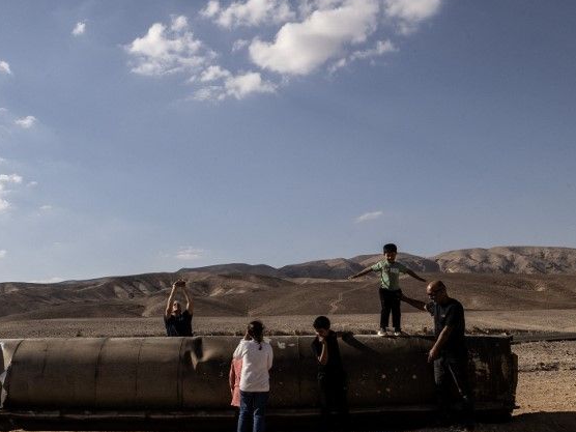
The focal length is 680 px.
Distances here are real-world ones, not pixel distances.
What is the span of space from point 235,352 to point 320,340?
1223 millimetres

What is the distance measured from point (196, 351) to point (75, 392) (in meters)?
1.77

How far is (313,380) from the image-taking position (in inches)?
358

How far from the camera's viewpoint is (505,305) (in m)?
80.5

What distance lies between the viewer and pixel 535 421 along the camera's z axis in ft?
30.4

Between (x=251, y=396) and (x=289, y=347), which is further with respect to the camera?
(x=289, y=347)

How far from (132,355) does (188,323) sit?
1448 millimetres

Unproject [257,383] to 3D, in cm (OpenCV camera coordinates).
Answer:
(-36, 196, 787)

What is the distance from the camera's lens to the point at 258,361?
795 centimetres

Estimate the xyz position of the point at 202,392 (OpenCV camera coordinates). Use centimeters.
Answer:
(-115, 237, 899)

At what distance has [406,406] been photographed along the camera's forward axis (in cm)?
917

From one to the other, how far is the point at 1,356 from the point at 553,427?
7556 millimetres

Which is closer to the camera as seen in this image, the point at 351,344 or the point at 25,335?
the point at 351,344

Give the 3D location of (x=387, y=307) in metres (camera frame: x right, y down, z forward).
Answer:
(1.42, 1.33, 10.01)

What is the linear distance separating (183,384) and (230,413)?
74 centimetres

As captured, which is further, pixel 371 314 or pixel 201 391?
pixel 371 314

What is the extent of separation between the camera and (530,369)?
1896cm

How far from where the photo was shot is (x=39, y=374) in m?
9.14

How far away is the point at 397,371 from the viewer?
9.22 m

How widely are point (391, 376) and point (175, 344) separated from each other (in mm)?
2965

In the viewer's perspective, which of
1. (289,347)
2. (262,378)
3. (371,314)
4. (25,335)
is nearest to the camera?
(262,378)

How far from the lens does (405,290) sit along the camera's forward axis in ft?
260

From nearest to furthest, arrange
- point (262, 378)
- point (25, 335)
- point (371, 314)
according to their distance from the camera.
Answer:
1. point (262, 378)
2. point (25, 335)
3. point (371, 314)
